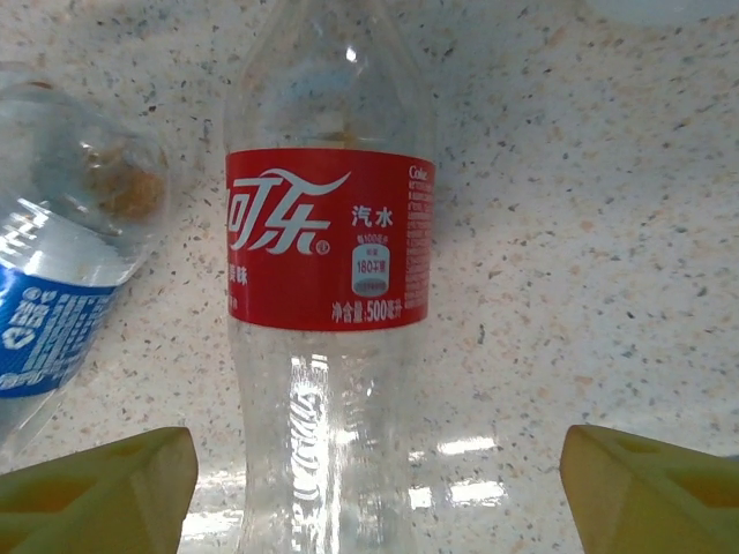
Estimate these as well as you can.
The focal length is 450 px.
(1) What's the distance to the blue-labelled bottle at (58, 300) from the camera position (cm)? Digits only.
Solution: 12.9
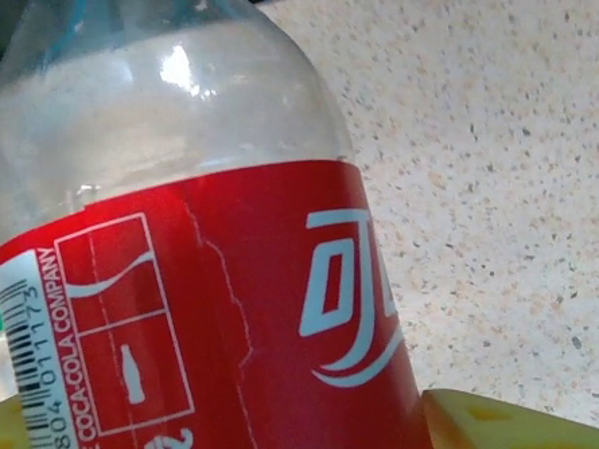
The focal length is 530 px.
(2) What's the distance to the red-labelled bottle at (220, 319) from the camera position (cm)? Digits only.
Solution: 6.0
